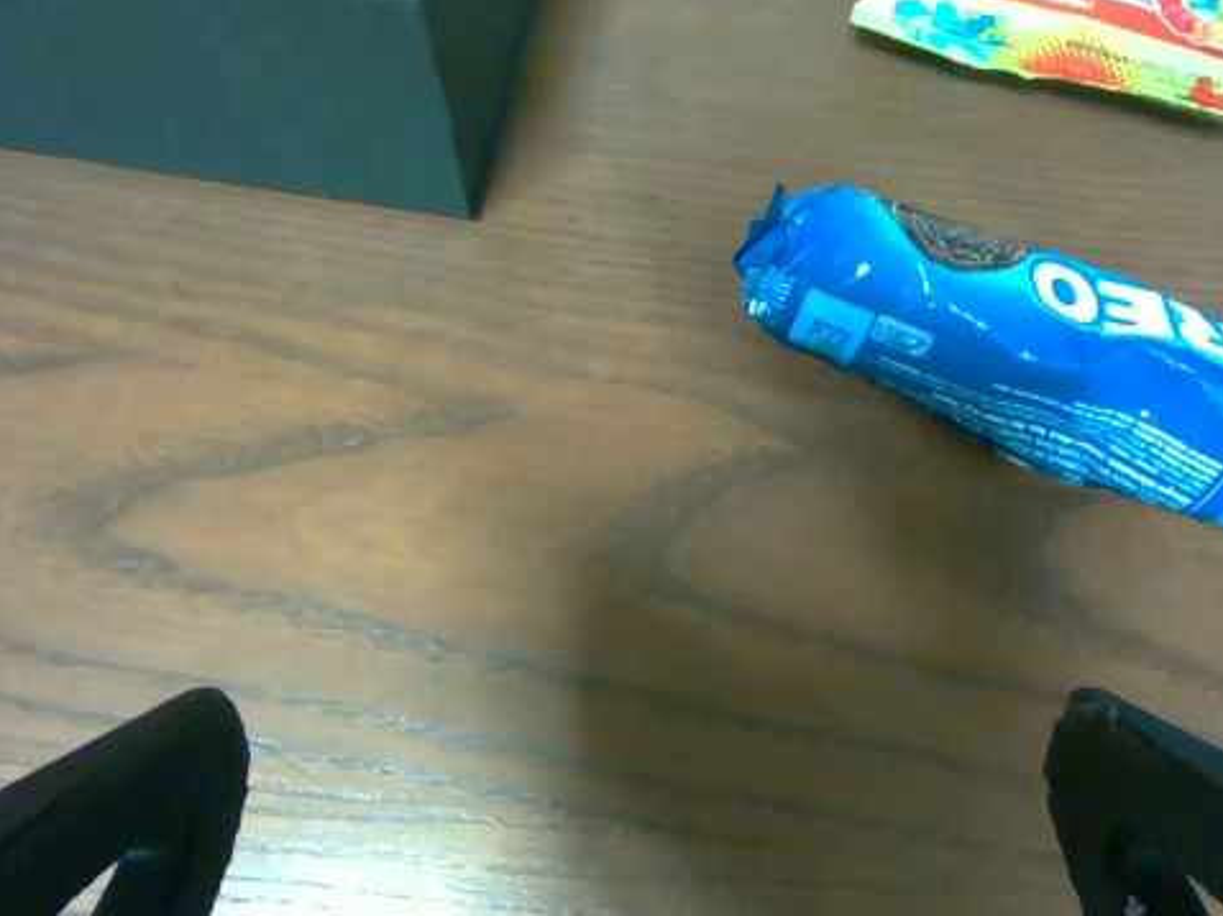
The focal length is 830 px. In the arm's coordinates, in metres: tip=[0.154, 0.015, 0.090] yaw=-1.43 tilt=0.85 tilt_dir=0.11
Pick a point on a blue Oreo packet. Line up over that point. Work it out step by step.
Blue Oreo packet: pixel (1111, 367)
Going straight down, the gripper lands at: (624, 787)
Error right in the image ≈ 0.110 m
Error up in the image ≈ 0.089 m
Image right, in the arm's axes = (cos(yaw), sin(yaw)) = (cos(-1.43), sin(-1.43)) = (0.140, -0.990)
Image up, in the arm's axes = (-sin(yaw), cos(yaw)) = (0.990, 0.140)
Move = error right × image right + error up × image up = 0.110 × (0.140, -0.990) + 0.089 × (0.990, 0.140) = (0.104, -0.096) m
New position = tip + move = (0.154, 0.015) + (0.104, -0.096) = (0.258, -0.081) m
Distance to move = √(0.104² + (-0.096)²) = 0.142 m
Lined up before the move (within 0.02 m)? 0.142 ≥ 0.02, so no
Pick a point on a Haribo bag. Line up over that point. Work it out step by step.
Haribo bag: pixel (1088, 34)
Going straight down, the gripper lands at: (624, 787)
Error right in the image ≈ 0.139 m
Error up in the image ≈ 0.216 m
Image right, in the arm's axes = (cos(yaw), sin(yaw)) = (cos(-1.43), sin(-1.43)) = (0.140, -0.990)
Image up, in the arm's axes = (-sin(yaw), cos(yaw)) = (0.990, 0.140)
Move = error right × image right + error up × image up = 0.139 × (0.140, -0.990) + 0.216 × (0.990, 0.140) = (0.233, -0.107) m
New position = tip + move = (0.154, 0.015) + (0.233, -0.107) = (0.387, -0.092) m
Distance to move = √(0.233² + (-0.107)²) = 0.256 m
Lined up before the move (within 0.02 m)? 0.256 ≥ 0.02, so no
